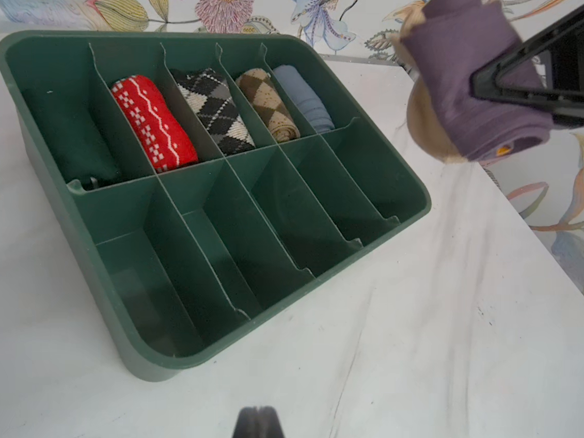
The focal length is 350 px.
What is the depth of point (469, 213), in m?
0.53
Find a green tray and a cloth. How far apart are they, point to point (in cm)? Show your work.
Green tray: pixel (254, 208), depth: about 26.3 cm
Cloth: pixel (141, 101), depth: about 28.0 cm
Difference across the image: about 12.3 cm
Depth difference = 28.0 - 26.3 = 1.7 cm
Total distance = sqrt(difference across the image^2 + depth difference^2) = sqrt(12.3^2 + 1.7^2) = 12.4 cm
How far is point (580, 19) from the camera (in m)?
0.20
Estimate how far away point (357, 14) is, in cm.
61.9
